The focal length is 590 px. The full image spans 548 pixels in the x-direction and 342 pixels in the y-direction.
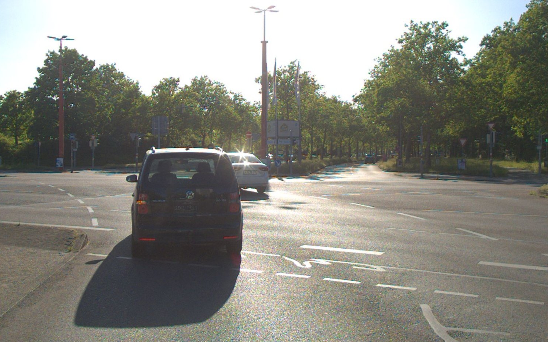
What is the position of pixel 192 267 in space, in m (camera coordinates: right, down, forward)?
(-1.13, 1.27, 8.21)

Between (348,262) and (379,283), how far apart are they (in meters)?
1.46

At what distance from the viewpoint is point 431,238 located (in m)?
11.1

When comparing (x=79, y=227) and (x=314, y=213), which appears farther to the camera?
(x=314, y=213)

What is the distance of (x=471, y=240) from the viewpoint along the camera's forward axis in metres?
10.9

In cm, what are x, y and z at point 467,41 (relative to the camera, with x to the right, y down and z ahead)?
(1870, -1189, 5734)

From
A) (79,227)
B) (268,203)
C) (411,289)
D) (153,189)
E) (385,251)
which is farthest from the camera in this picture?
(268,203)

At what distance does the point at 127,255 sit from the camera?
30.0 ft

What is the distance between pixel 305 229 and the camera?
39.7ft

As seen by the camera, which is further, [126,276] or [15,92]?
[15,92]

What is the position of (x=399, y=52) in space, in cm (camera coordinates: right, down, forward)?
(1223, -1104, 5771)

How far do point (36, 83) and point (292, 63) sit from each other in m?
36.1

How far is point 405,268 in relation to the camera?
27.5ft

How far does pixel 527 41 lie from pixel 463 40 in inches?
288

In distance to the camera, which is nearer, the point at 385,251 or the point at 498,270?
the point at 498,270

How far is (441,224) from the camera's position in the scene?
1299 centimetres

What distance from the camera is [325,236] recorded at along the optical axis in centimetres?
1126

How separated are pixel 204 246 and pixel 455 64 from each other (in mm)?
51480

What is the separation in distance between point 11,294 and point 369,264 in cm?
478

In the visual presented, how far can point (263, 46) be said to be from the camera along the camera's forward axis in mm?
46801

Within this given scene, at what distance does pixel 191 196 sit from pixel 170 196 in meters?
0.36

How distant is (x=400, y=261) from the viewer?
8.91m

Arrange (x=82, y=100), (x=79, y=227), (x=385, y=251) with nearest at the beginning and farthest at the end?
(x=385, y=251), (x=79, y=227), (x=82, y=100)
